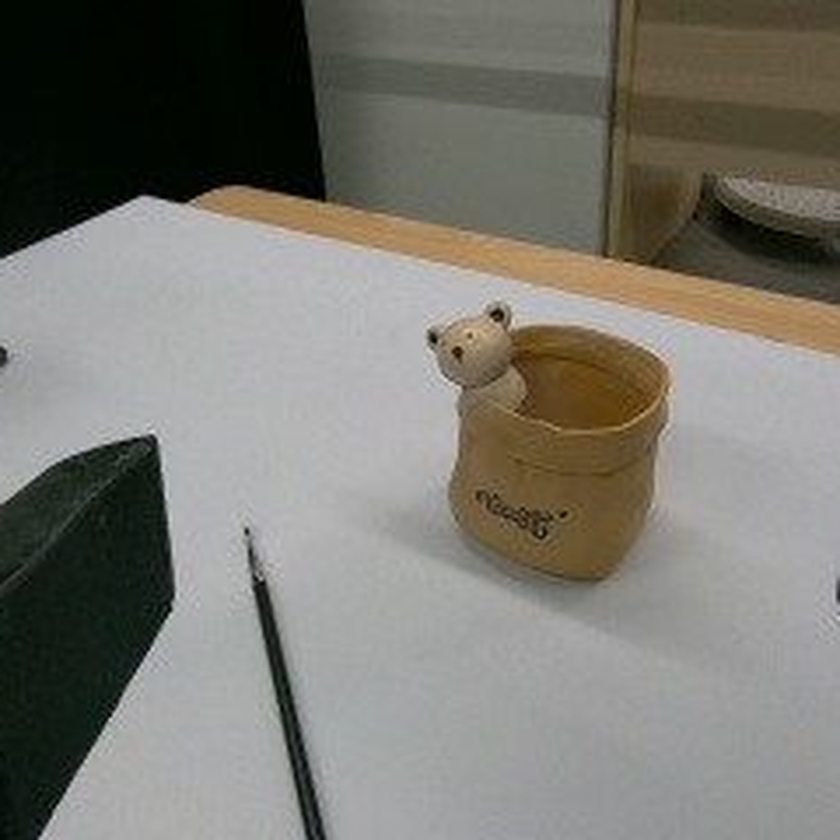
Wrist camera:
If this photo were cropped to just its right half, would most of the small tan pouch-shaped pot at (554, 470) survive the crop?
Yes
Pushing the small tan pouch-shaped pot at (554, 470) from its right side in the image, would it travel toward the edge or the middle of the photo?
The middle
